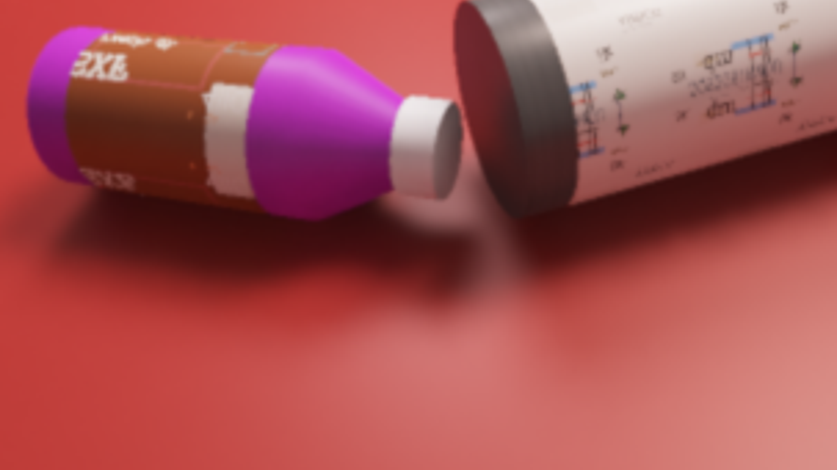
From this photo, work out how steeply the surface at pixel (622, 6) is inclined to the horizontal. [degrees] 20
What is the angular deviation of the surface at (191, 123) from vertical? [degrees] 38
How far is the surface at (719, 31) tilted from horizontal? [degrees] 45
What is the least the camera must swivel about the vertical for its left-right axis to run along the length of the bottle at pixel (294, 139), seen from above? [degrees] 19
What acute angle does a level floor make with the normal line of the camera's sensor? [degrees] 43
